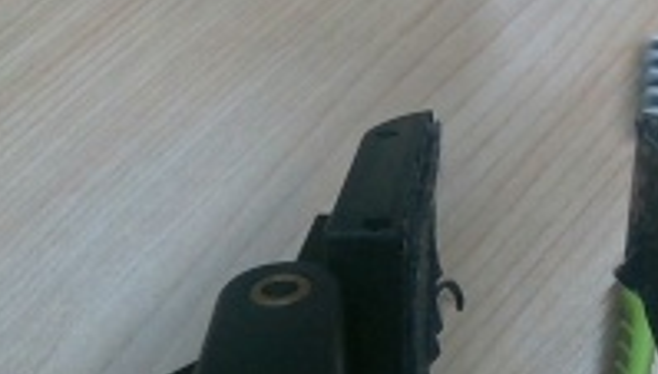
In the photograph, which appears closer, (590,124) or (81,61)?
(590,124)

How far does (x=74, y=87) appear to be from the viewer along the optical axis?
0.21 m

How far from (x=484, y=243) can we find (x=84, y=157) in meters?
0.11

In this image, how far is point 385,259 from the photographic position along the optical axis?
7.8 centimetres

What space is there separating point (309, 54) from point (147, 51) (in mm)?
45

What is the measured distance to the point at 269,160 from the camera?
0.20 metres

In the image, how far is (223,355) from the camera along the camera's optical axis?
6.8cm

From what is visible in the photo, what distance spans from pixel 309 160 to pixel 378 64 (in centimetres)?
3.3

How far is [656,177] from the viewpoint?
0.09 metres

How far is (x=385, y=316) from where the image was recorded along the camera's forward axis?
0.08 meters

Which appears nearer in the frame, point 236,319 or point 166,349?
point 236,319

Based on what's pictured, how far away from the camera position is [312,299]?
7.4 cm

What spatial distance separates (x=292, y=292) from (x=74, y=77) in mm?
155

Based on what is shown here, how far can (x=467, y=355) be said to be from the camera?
7.01 inches

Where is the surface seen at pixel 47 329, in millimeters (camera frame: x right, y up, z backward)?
(-68, -35, -197)

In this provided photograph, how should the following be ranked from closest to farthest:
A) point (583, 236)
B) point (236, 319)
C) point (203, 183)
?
point (236, 319) < point (583, 236) < point (203, 183)

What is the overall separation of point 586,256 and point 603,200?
0.02 m

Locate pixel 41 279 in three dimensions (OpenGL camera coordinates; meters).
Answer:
(-0.071, -0.023, -0.201)

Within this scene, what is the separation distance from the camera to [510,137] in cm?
18.8

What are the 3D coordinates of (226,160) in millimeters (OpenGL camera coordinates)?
(-26, 7, -200)

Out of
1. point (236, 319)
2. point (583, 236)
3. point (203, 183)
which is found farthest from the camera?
point (203, 183)

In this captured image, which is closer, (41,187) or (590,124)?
(590,124)

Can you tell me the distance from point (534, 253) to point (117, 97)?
0.394 ft
